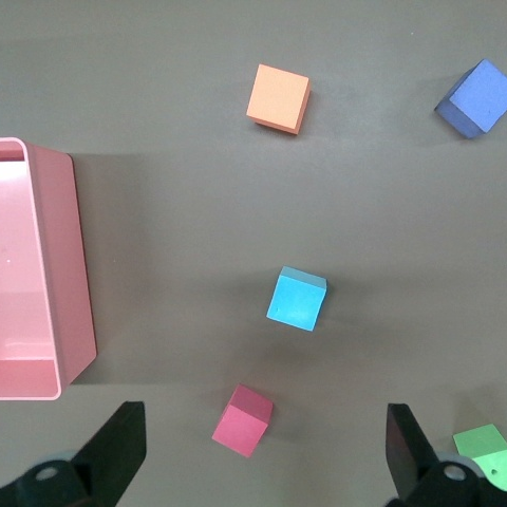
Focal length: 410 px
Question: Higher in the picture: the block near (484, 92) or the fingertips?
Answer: the block near (484, 92)

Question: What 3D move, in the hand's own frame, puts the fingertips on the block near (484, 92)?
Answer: right 8.9 inches, up 8.8 inches, forward 12.5 inches

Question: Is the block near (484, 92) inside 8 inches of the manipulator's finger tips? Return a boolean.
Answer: false

